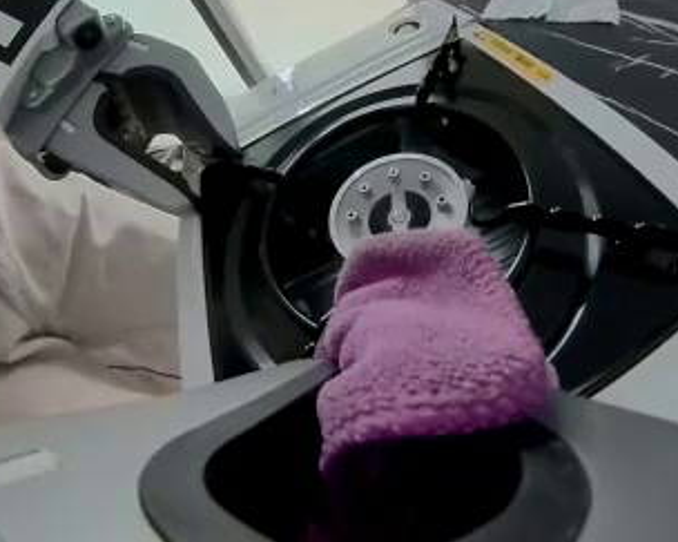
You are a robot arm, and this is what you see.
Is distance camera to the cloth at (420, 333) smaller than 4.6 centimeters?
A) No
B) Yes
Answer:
A)
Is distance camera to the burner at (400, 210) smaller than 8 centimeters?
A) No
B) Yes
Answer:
A)
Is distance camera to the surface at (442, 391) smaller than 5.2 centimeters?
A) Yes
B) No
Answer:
B)
